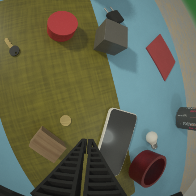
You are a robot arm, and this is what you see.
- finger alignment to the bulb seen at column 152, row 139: Right: 135 mm, down: 96 mm
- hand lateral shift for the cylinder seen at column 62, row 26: Left: 48 mm
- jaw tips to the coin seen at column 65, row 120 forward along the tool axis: 73 mm
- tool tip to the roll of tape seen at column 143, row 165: 189 mm
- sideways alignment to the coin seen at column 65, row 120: Left: 43 mm
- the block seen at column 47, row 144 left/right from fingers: Left: 62 mm
